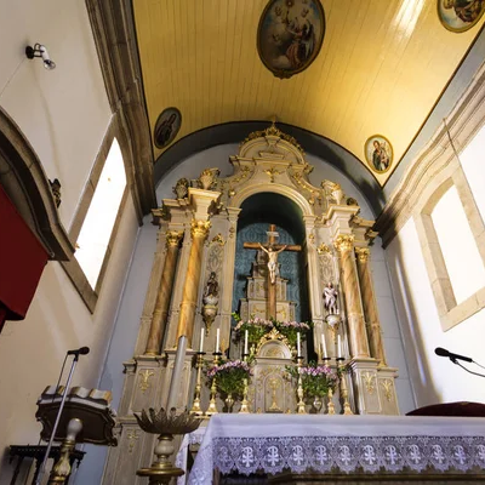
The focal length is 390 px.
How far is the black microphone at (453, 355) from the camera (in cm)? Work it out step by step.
Edges: (435, 348), (472, 362)
Real span across the line of sight: about 29.8 cm
Span in pixels = sqrt((472 - 435)^2 + (362 - 348)^2) = 40 px
Distance = focal length * real span / span in pixels = 390 * 29.8 / 40 = 290.6 cm
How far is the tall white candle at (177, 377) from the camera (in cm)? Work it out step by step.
Edges: (183, 335), (170, 410)
Real span across the line of sight: about 33.7 cm
Span in pixels = sqrt((183 - 170)^2 + (410 - 335)^2) = 76 px
Distance = focal length * real span / span in pixels = 390 * 33.7 / 76 = 172.9 cm
